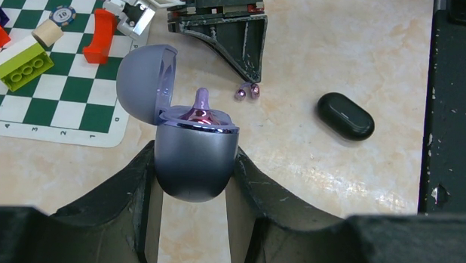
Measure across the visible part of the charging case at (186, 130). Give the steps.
True size ~ 5.3 cm
Opposite edges: (146, 46), (217, 194)
Apparent size = sqrt((217 - 146)**2 + (194 - 46)**2) = 164 px
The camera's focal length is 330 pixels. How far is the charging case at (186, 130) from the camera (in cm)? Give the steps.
Distance = focal length * true size / apparent size = 330 * 5.3 / 164 = 10.7 cm
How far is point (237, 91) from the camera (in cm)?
40.1
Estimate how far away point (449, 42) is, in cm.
42.6
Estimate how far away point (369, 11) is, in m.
0.460
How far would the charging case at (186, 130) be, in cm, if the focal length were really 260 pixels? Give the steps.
Distance = focal length * true size / apparent size = 260 * 5.3 / 164 = 8.4 cm
